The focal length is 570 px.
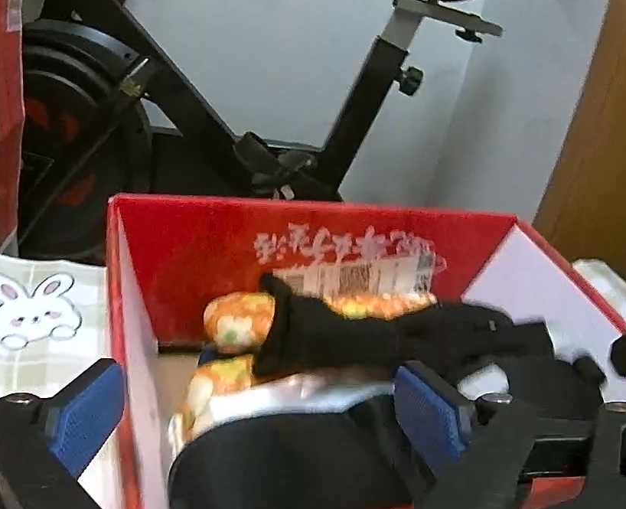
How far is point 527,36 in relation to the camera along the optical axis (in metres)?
0.995

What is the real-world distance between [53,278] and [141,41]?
65.0cm

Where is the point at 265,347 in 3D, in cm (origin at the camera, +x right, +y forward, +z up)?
(-2.4, 29.2, -4.8)

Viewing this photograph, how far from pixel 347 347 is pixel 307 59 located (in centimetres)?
108.0

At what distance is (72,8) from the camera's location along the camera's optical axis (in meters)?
0.900

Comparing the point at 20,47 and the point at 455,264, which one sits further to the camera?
the point at 20,47

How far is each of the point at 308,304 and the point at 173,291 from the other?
0.123 metres

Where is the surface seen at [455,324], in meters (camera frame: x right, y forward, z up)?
(0.082, 0.318, -0.040)

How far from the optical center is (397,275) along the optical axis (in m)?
0.421

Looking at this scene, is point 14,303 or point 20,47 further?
point 20,47

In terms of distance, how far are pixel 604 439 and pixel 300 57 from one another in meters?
1.256

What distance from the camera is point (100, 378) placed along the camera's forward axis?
4.53 inches

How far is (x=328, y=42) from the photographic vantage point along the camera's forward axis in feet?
4.034

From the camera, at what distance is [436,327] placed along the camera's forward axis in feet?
1.026

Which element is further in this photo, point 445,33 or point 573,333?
point 445,33

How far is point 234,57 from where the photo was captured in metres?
1.234

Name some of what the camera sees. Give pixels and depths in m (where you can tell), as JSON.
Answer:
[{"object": "red box", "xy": [128, 330]}, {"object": "black sock", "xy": [389, 334], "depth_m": 0.295}]

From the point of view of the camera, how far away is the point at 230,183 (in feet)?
3.592
